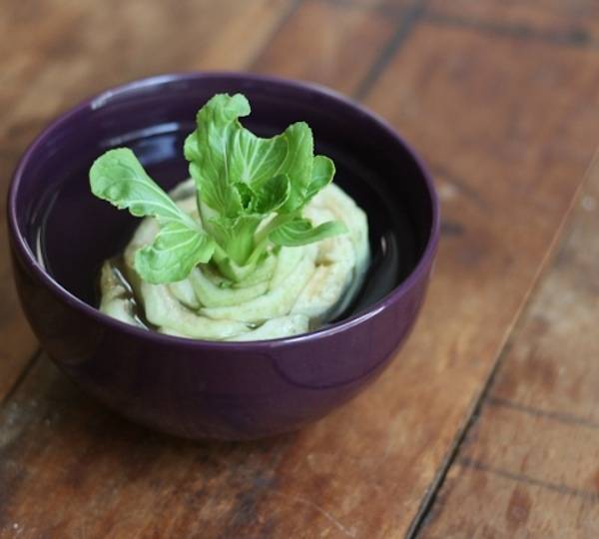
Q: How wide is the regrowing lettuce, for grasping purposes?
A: 79 mm
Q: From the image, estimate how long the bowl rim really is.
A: 142 mm
